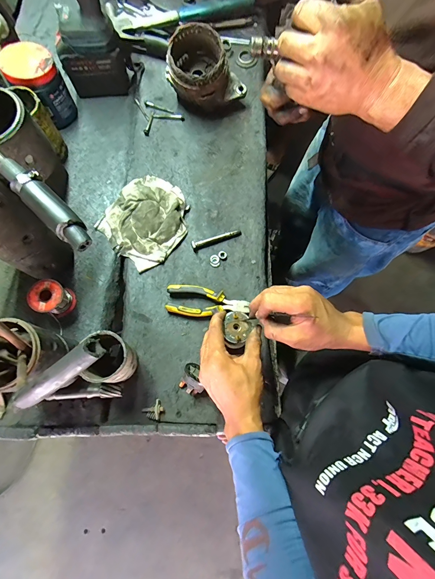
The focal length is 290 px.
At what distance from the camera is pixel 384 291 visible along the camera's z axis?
1.505m

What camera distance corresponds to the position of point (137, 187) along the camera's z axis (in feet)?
1.864

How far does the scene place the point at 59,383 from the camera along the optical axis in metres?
0.212

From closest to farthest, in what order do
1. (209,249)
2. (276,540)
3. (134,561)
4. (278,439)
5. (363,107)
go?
(276,540)
(363,107)
(278,439)
(209,249)
(134,561)

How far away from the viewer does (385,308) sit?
1.493 metres

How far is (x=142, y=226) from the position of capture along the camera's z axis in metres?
0.541

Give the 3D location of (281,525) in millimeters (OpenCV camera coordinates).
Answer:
(68, 249, 301)

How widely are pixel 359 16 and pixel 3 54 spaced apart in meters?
0.578

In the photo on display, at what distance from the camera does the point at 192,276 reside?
548 mm

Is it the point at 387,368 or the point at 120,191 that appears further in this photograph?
the point at 120,191

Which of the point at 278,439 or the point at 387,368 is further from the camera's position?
the point at 278,439

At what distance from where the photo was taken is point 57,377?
8.34 inches

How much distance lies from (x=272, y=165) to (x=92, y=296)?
53.31 inches

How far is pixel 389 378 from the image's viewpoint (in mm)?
341

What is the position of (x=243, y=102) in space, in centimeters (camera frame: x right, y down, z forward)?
(5.9, -42.9, 65.5)

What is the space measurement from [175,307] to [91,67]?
0.510 m

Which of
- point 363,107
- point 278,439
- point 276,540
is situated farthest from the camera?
point 278,439

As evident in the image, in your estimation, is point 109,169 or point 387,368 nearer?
point 387,368

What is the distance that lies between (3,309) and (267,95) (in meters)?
0.579

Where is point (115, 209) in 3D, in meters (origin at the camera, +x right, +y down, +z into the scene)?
(-0.199, -0.156, 0.559)

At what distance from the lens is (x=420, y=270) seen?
1.540m

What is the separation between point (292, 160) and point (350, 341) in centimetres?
149.4

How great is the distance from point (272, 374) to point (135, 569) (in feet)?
4.088
